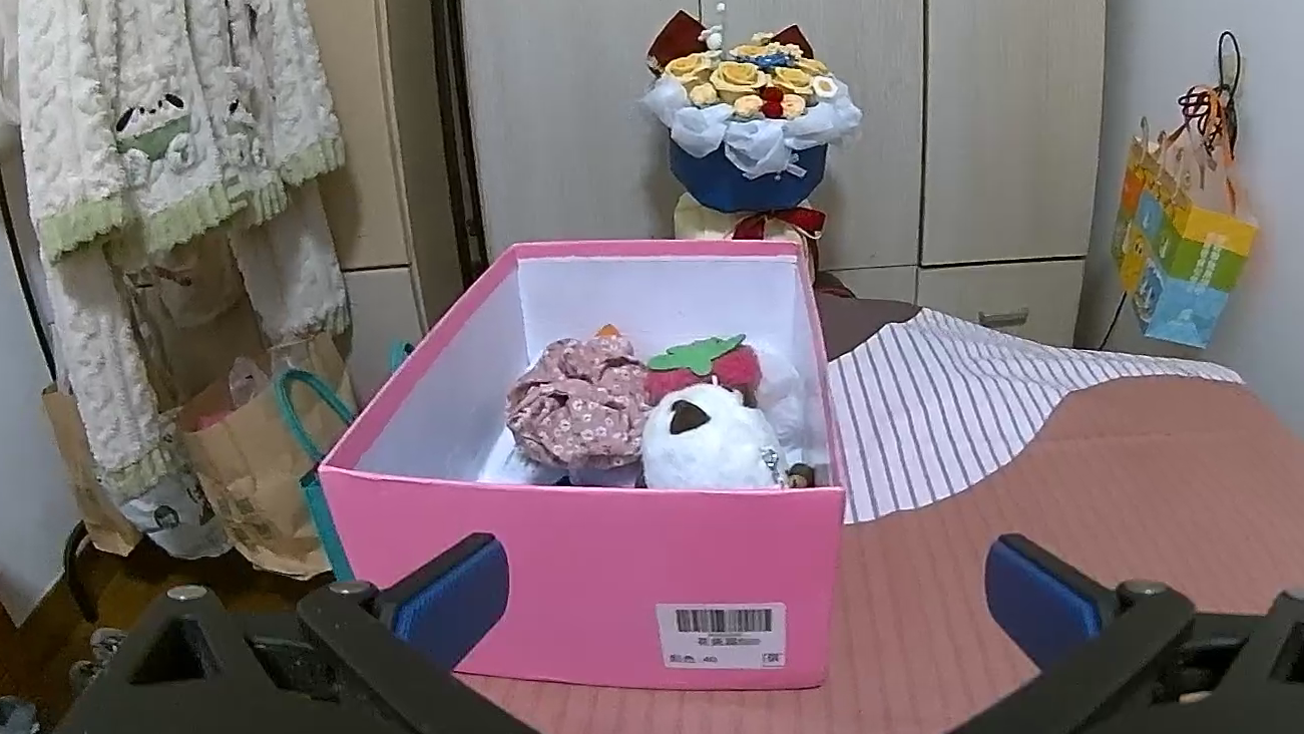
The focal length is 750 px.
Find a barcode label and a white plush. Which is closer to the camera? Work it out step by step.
Barcode label: pixel (725, 634), depth ≈ 28.1 cm
White plush: pixel (706, 443), depth ≈ 34.8 cm
Compare the depths: 28.1 < 34.8
Answer: barcode label
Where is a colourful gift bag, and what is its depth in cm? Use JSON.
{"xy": [1181, 248], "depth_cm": 80.7}
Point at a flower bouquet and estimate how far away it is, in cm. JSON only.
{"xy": [752, 117], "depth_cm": 82.2}
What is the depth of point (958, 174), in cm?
116.2
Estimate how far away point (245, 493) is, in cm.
93.7
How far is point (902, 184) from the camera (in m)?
1.158
